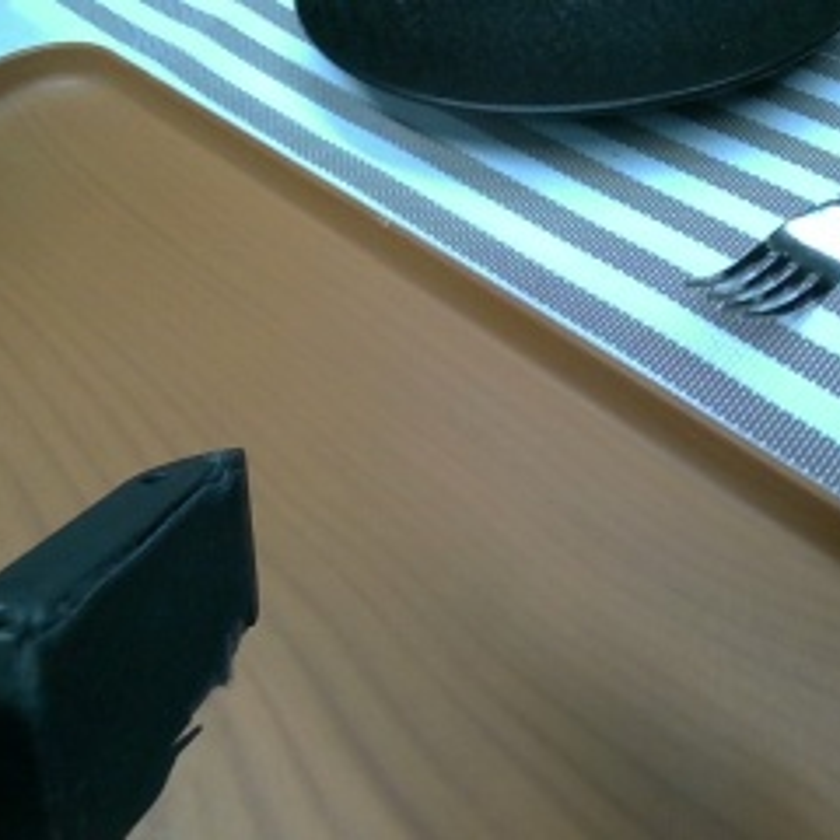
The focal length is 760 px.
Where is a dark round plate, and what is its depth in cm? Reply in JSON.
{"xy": [530, 57], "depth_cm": 25.9}
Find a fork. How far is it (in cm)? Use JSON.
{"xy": [789, 271], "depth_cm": 20.7}
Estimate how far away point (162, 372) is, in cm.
20.2
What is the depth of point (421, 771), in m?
0.142
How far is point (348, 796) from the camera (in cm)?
14.1
